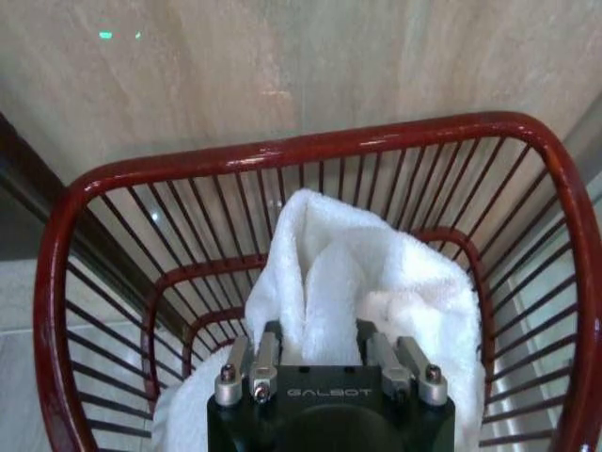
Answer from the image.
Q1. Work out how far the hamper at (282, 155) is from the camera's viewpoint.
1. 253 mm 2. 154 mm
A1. 1.

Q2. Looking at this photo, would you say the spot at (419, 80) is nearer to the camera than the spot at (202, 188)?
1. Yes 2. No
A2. 1.

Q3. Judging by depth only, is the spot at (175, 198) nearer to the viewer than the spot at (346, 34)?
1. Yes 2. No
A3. 2.

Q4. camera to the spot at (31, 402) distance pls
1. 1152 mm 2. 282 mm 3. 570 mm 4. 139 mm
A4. 3.

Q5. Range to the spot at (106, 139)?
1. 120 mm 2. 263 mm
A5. 2.

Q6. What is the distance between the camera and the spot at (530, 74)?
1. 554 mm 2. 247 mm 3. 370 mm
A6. 2.

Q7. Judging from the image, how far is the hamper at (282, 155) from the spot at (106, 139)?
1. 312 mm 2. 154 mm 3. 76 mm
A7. 2.

